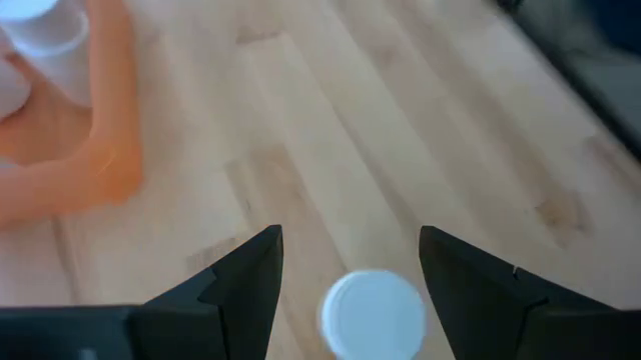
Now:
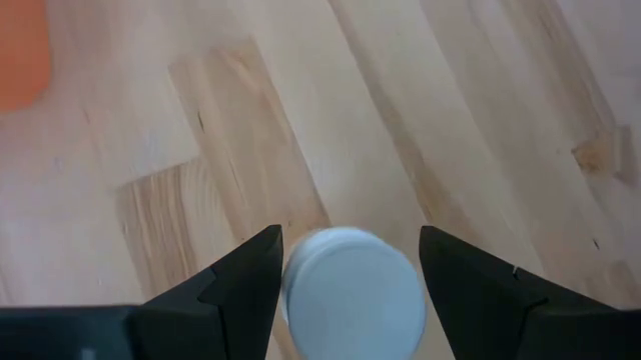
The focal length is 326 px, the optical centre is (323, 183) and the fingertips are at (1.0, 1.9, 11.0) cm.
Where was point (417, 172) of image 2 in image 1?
[413, 233]
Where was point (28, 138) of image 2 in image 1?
[123, 223]
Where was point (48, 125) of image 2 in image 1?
[137, 213]
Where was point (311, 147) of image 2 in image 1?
[332, 219]
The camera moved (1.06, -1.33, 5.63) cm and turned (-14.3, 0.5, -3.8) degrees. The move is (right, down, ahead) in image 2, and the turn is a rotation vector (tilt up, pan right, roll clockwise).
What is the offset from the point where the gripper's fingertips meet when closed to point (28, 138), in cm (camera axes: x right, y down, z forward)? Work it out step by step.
Same point in image 1: (123, 223)
Lens distortion: small
With the camera's turn undone = (123, 223) rotated by (14.3, -0.5, 3.8) degrees = (118, 128)
Shift in x = 118 − 28 = 90 px
Pixels from centre = 118 − 323 = -205 px
Depth = (focal length × move right − pixels from centre × move ahead) ÷ shift = (326 × 1.06 − (-205) × 5.63) ÷ 90 = (345.56 − (-1154.15)) ÷ 90 = 1499.71 ÷ 90 = 16.7 cm
Right of the camera ≈ -15.3 cm
Down from the camera ≈ -2.3 cm
From the fingertips = (right, down, depth) − fingertips = (-15.3, -2.3, 16.7) − (1.0, 1.9, 11.0) = (-16.3, -4.2, 5.7) cm
Is that point where the fingertips would close? no
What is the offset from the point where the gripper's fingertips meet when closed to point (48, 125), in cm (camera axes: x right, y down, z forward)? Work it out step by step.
Same point in image 1: (137, 213)
Lens distortion: small
With the camera's turn undone = (137, 213) rotated by (14.3, -0.5, 3.8) degrees = (132, 118)
Shift in x = 132 − 48 = 84 px
Pixels from centre = 132 − 323 = -191 px
Depth = (focal length × move right − pixels from centre × move ahead) ÷ shift = (326 × 1.06 − (-191) × 5.63) ÷ 84 = (345.56 − (-1075.33)) ÷ 84 = 1420.89 ÷ 84 = 16.9 cm
Right of the camera ≈ -14.5 cm
Down from the camera ≈ -3.1 cm
From the fingertips = (right, down, depth) − fingertips = (-14.5, -3.1, 16.9) − (1.0, 1.9, 11.0) = (-15.5, -5.0, 5.9) cm
Is that point where the fingertips would close? no
